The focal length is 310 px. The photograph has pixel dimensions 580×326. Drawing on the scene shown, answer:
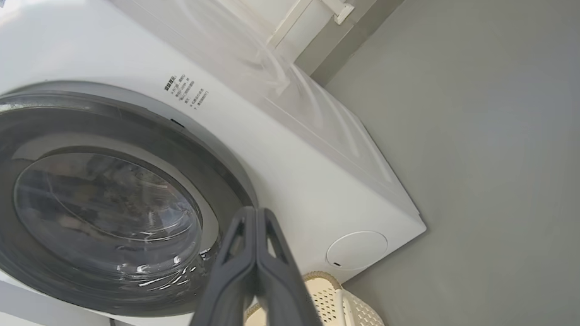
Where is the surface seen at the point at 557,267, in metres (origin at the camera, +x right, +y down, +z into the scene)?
(0.317, 0.124, 0.402)

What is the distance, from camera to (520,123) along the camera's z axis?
53.3 cm

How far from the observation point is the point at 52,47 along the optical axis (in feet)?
0.957

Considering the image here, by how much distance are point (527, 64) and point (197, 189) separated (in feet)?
1.938

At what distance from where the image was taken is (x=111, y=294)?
518mm

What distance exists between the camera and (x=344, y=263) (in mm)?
560

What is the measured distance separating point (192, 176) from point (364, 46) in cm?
86.3

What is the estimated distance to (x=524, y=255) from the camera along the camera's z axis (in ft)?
1.427

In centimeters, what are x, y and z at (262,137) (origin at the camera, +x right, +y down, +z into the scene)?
(-3.5, -3.2, 38.9)

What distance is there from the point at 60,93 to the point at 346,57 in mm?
906

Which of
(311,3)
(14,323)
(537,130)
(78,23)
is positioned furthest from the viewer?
(14,323)

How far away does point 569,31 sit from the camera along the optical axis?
21.42 inches

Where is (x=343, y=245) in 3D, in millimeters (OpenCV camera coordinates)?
(86, 138, 530)

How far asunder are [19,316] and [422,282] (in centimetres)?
172.3

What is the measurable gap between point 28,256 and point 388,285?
609 mm

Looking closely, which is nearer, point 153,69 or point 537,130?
point 153,69

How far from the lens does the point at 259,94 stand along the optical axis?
397mm

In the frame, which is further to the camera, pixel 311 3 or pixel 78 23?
pixel 311 3

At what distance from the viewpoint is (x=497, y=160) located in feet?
1.741

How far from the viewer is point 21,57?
291 millimetres

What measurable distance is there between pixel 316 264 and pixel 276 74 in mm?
339

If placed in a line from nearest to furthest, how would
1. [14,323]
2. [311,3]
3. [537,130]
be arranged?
[537,130], [311,3], [14,323]

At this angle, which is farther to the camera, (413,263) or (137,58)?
(413,263)
